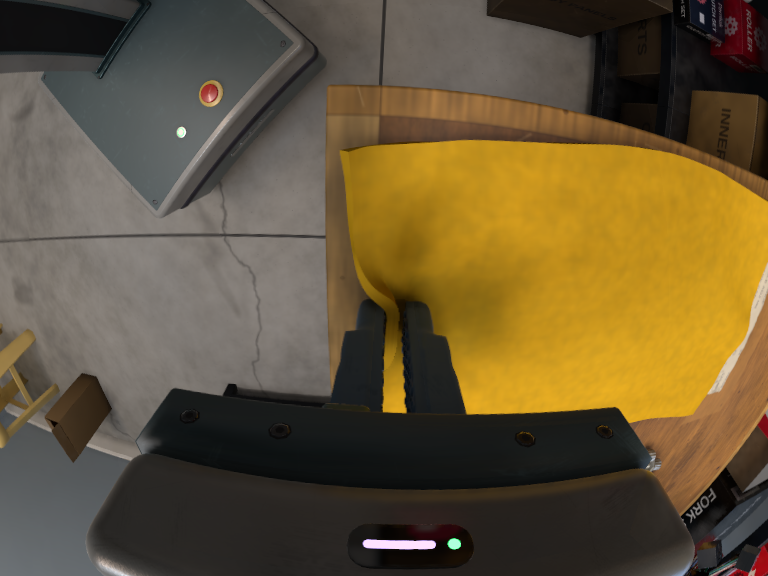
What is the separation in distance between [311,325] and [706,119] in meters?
1.055

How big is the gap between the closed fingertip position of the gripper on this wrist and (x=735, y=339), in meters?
0.237

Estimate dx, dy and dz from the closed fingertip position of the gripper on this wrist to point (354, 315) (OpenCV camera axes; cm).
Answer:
(-1.8, -0.2, 0.3)

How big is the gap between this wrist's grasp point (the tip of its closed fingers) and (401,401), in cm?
5.0

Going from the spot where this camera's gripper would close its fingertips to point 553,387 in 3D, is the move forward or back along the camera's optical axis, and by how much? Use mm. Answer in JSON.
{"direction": "forward", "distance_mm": 19}

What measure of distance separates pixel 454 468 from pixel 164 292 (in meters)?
1.144

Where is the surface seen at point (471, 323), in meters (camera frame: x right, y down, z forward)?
(0.040, 0.016, 0.163)

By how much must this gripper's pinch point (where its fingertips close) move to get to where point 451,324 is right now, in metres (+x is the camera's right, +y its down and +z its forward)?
(0.027, 0.002, 0.000)

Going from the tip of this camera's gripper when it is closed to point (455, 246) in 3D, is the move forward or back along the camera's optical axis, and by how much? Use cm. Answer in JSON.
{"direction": "back", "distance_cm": 2.2}

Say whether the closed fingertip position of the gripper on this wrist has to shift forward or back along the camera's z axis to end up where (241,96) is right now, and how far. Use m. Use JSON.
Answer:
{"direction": "forward", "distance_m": 0.354}

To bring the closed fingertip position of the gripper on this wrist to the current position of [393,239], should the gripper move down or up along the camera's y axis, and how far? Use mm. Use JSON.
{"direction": "up", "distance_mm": 34}

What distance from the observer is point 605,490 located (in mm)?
52

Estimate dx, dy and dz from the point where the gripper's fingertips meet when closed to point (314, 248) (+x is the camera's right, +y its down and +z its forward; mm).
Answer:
(-182, -115, 751)

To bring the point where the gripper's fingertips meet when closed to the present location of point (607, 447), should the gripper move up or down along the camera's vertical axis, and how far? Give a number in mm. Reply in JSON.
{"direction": "down", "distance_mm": 20}

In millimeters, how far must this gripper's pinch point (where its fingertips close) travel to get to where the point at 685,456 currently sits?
331

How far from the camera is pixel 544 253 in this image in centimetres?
14.7

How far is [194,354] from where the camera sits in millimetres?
1077

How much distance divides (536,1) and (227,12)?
1.855 feet

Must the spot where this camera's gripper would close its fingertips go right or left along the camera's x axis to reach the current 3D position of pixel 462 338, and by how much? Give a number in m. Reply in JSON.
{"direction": "right", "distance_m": 0.033}

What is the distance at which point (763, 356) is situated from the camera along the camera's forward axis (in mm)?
187
